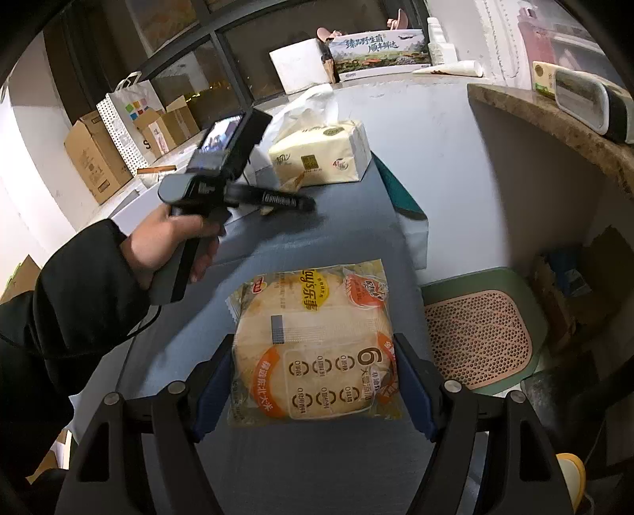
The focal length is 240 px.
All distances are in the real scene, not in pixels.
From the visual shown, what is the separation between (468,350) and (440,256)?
0.31 m

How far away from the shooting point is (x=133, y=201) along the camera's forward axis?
0.29 m

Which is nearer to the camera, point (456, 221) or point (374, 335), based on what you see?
point (374, 335)

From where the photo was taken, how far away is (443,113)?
36.8 centimetres

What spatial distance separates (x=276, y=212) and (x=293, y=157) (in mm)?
88

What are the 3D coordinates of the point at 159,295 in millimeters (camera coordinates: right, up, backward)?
(-146, -20, -199)

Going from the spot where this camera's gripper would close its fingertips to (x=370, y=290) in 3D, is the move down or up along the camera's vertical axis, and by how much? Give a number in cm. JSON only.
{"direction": "up", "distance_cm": 2.9}

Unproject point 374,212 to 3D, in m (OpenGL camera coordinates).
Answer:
(0.073, 0.072, -0.273)

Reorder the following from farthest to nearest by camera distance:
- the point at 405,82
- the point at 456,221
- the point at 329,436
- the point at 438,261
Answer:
1. the point at 438,261
2. the point at 456,221
3. the point at 405,82
4. the point at 329,436

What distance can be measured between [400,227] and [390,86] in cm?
33.2

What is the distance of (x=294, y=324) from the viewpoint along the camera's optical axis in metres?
0.11

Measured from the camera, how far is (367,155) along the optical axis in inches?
13.86

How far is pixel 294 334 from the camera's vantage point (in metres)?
0.10

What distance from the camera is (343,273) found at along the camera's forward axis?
12.4cm

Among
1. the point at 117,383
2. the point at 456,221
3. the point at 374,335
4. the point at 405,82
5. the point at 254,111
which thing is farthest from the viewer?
the point at 456,221

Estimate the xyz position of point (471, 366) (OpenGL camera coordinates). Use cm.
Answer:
(48.5, -28.2, -59.0)

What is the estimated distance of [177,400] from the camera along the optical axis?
63 mm

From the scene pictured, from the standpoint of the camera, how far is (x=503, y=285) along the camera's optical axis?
2.247 ft

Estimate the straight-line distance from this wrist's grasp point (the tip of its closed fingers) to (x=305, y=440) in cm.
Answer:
7.6

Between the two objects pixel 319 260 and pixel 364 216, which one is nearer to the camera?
pixel 319 260

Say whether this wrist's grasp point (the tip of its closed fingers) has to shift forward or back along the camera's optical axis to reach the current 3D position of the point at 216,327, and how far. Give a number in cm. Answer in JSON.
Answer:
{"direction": "forward", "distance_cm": 9.8}

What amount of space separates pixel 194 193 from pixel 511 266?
0.94 metres

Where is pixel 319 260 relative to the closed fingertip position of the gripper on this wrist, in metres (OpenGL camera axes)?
(0.006, 0.050, -0.116)

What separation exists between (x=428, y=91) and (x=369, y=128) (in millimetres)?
155

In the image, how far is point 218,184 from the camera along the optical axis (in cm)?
19.1

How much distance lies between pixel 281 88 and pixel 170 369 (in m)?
1.05

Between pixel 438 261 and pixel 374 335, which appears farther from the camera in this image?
pixel 438 261
